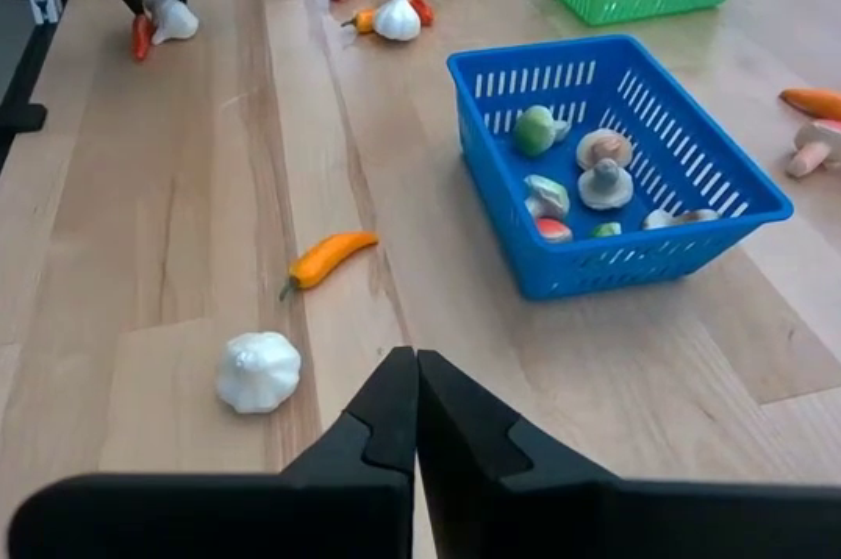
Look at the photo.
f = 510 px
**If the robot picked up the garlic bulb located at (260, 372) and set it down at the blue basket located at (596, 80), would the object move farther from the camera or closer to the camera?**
farther

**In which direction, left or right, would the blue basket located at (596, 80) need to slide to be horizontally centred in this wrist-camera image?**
left

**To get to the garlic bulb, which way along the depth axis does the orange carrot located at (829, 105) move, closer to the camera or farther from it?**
closer

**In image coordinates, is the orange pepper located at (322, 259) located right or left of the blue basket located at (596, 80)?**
left

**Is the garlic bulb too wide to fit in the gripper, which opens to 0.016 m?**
yes

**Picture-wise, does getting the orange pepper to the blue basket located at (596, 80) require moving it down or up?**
up

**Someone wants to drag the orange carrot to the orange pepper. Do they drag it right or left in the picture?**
left

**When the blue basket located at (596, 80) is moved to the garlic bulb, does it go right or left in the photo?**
left

